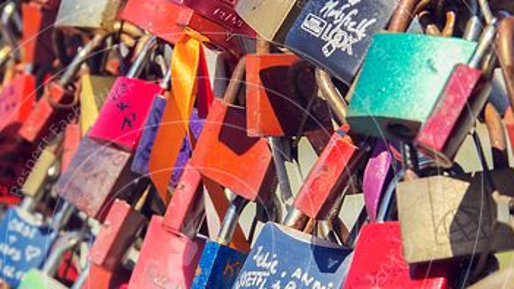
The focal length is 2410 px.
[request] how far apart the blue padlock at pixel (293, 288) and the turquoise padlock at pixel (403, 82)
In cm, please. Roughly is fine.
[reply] 9 cm.
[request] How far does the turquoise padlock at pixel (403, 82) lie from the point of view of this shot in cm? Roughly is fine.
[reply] 84 cm.
